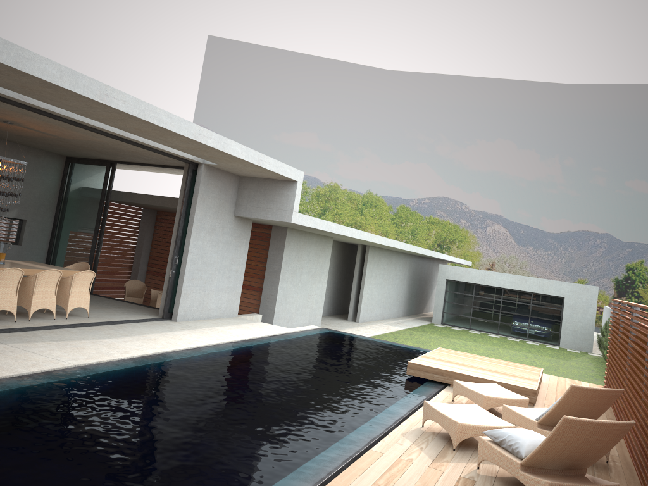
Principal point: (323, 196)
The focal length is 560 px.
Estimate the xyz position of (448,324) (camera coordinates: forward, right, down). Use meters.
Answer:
(25.98, 5.81, 5.96)

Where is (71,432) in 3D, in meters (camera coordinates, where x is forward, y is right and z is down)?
(4.73, -2.14, 2.00)

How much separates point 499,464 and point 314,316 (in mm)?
12728

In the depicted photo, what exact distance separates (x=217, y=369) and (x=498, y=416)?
3.86 metres

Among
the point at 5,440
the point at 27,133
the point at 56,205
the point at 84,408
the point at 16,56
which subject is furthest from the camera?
the point at 56,205

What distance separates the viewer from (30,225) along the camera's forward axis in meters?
13.5

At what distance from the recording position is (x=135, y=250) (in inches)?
686

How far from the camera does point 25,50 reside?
6084mm

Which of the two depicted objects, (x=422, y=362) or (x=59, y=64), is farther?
(x=422, y=362)

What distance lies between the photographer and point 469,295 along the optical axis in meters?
25.8

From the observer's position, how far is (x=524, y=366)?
10558mm

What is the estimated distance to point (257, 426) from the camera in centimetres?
562

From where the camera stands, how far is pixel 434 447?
5.76 meters

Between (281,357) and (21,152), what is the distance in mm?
8335

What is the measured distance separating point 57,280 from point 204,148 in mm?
3337

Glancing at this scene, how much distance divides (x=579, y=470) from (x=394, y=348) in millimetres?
7183

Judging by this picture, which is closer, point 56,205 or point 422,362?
point 422,362

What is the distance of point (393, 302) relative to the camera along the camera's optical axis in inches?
1002

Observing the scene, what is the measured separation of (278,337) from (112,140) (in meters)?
4.98

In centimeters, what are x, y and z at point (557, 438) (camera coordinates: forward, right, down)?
(448, 187, 195)

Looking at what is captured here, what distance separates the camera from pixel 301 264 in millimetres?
16289

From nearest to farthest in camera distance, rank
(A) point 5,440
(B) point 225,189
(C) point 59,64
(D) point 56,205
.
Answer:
(A) point 5,440 < (C) point 59,64 < (B) point 225,189 < (D) point 56,205

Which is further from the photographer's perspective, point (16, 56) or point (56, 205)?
point (56, 205)
